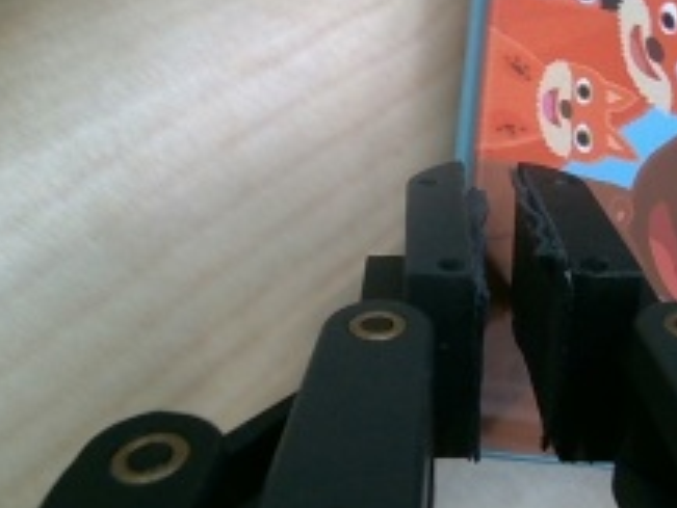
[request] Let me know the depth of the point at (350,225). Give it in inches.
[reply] 4.9 inches.
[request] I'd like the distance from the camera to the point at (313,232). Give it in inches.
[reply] 4.8 inches.
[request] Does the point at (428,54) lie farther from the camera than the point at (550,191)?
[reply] Yes.
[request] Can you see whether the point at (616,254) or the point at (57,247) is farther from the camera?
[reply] The point at (57,247).
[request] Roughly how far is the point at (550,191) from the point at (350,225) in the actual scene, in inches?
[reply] 1.6 inches.
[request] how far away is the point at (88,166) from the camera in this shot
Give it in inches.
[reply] 4.5 inches.
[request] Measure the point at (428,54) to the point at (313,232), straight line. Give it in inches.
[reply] 1.8 inches.
